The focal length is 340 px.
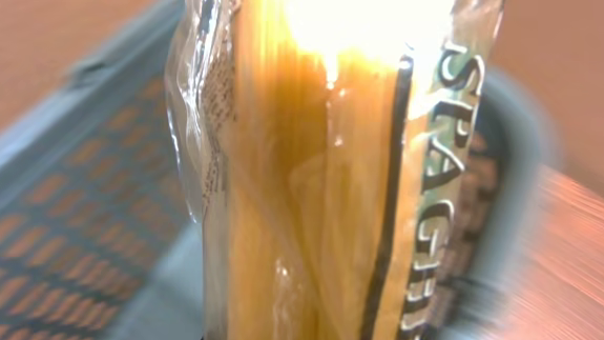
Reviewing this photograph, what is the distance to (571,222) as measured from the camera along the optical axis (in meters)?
0.50

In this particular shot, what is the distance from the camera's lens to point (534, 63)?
48.7 cm

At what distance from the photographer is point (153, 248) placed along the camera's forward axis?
0.39 m

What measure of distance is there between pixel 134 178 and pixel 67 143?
8.1 cm

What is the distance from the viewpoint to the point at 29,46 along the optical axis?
1.534 ft

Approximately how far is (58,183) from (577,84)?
61.0cm

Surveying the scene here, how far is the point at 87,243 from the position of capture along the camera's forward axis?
29.9cm

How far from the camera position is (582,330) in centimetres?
42.7

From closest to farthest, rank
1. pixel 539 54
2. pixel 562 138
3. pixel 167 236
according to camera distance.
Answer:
pixel 167 236, pixel 539 54, pixel 562 138

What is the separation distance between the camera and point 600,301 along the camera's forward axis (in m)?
0.45

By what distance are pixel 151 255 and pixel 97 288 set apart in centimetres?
6.5

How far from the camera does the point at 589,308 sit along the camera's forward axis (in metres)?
0.44

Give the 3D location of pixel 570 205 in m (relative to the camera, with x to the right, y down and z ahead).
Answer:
(0.411, 0.055, 0.512)

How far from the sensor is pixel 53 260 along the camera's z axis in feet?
0.91

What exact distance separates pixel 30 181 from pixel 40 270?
8.7 cm

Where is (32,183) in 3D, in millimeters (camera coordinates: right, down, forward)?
(-182, 9, 229)

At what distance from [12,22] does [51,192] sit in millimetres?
389

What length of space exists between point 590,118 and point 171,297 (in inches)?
24.14

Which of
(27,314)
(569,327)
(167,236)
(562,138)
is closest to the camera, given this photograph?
(27,314)

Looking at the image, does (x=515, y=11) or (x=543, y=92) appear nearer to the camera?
(x=515, y=11)

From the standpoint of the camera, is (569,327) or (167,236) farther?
(569,327)

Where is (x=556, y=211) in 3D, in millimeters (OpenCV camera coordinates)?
(384, 62, 506)

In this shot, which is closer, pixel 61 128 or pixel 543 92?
pixel 61 128
